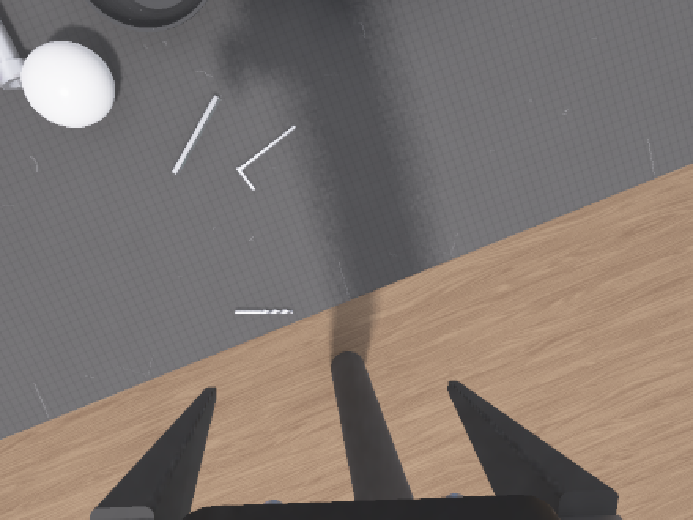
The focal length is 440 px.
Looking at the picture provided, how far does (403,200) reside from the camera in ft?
1.392

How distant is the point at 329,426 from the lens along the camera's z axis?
1.205 metres

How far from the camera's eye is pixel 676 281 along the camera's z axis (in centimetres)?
123.8

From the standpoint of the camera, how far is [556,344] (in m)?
1.234

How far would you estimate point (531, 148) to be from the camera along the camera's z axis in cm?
42.9

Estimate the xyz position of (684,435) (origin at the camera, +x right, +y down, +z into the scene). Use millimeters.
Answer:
(937, 486, 1336)

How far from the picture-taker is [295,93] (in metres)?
0.392

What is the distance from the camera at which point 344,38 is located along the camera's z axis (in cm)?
38.8

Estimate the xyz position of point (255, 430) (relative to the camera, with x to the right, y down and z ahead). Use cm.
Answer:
(-24.4, 45.1, 118.3)

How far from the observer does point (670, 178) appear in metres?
1.178

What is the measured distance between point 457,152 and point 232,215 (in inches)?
8.68

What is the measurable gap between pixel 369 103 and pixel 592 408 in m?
1.225
